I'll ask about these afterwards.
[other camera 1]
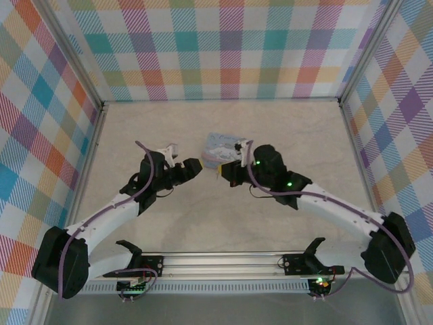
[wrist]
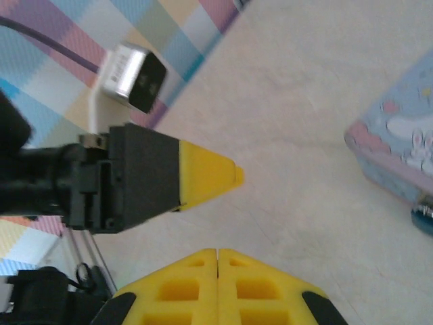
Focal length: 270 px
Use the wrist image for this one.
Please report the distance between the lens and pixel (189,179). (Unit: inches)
Roughly 5.7 in.
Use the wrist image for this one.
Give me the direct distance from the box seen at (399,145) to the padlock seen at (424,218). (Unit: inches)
Around 2.6 in.
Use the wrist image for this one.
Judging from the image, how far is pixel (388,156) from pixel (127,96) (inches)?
8.6 in
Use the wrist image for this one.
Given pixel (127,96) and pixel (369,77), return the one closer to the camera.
That's pixel (127,96).
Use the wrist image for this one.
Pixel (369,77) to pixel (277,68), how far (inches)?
Somewhere around 6.7 in.
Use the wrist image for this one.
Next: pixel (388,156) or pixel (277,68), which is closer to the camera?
Looks like pixel (388,156).
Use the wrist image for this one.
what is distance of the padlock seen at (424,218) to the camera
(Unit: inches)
I'd estimate 8.9 in.
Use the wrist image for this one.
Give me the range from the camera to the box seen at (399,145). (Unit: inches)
8.8 in or so.
